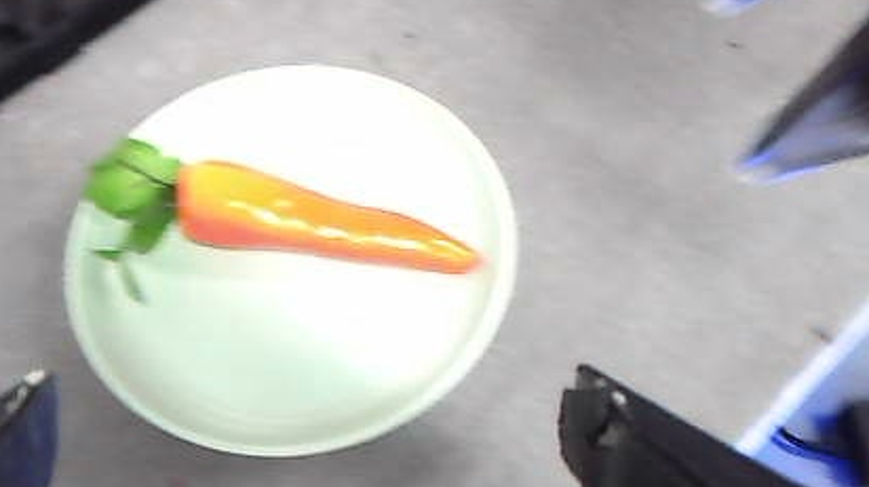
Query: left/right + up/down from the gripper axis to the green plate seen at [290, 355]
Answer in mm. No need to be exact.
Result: Shift 10 millimetres to the left and 141 millimetres down.
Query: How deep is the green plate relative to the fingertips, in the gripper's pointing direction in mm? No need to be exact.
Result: Still 264 millimetres.
